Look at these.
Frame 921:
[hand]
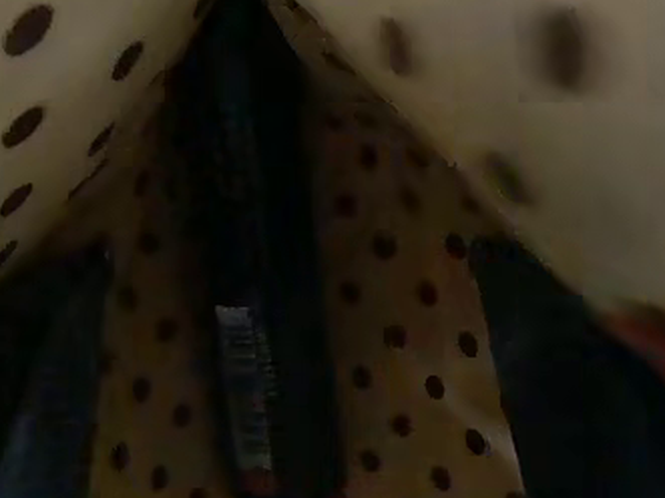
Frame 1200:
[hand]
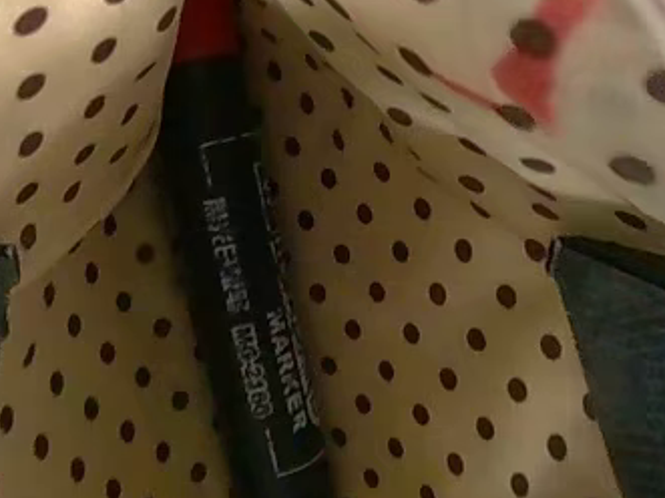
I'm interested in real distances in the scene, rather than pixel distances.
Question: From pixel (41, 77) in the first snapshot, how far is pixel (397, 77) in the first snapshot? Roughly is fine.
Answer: 3 cm.

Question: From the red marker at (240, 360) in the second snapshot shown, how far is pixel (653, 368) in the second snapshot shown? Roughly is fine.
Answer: 8 cm.

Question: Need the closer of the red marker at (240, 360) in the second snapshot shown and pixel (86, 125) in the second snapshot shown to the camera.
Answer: Pixel (86, 125) in the second snapshot shown.

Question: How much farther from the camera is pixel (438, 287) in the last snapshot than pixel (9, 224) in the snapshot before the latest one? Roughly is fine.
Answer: 7 cm.

